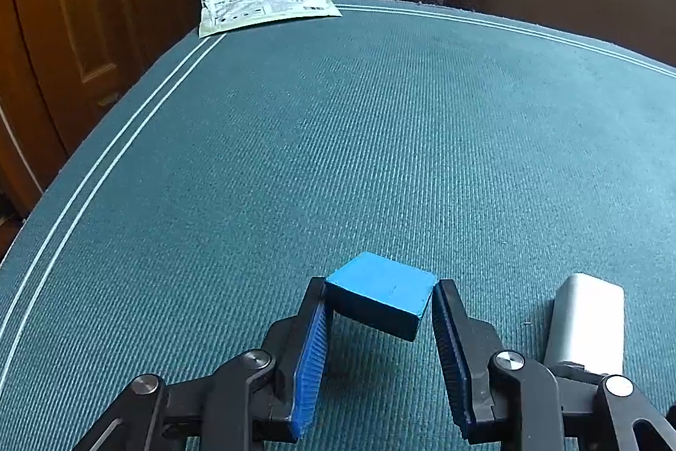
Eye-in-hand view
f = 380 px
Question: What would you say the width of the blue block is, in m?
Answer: 0.030 m.

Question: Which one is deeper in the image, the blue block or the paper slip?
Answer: The paper slip.

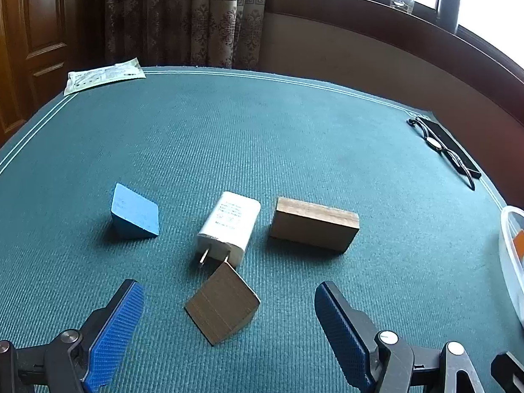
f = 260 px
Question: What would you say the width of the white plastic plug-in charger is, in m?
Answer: 0.029 m.

